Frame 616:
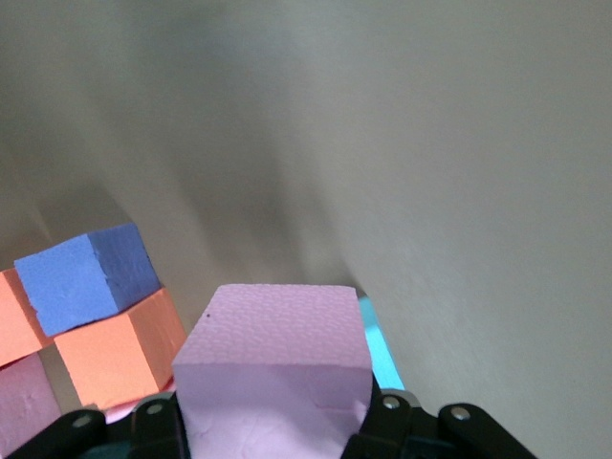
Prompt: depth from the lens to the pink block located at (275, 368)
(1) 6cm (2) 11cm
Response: 2

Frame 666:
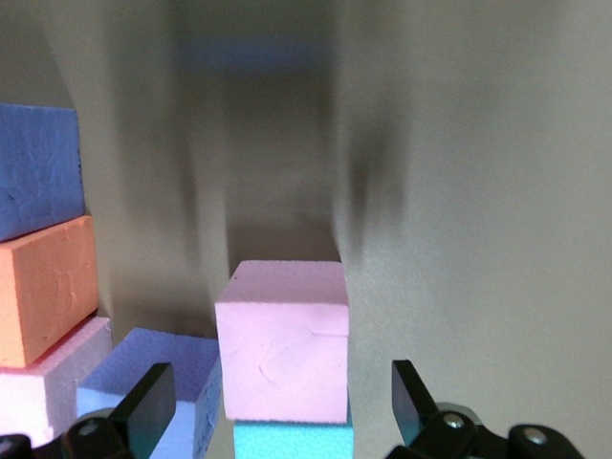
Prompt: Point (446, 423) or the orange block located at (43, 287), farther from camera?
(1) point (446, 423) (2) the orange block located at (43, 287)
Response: 2

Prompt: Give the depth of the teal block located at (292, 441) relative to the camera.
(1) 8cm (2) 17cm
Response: 2

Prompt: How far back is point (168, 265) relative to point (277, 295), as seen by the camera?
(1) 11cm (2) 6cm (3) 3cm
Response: 2

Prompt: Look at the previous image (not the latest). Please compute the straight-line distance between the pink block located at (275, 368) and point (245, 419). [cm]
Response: 2cm.

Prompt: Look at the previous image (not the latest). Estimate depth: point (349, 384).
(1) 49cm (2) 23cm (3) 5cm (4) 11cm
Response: 4

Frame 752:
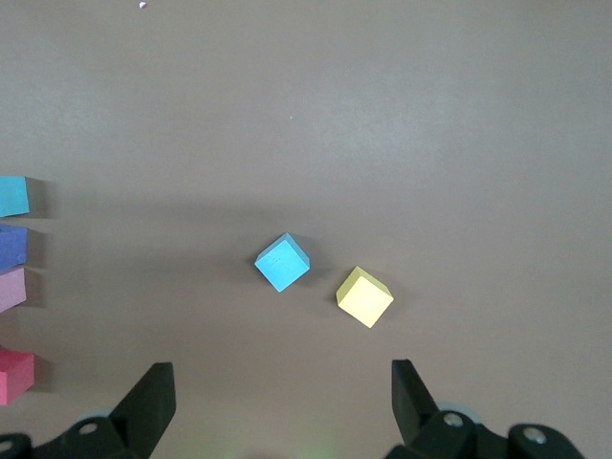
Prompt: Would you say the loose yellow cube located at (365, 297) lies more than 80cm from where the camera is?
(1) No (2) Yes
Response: 1

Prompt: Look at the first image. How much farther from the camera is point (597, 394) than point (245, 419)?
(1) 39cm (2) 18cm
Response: 2

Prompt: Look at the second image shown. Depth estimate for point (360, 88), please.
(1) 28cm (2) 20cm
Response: 2

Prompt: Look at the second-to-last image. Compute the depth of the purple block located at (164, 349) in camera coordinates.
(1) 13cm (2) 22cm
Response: 2

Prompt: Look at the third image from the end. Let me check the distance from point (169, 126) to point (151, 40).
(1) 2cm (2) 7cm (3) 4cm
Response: 2

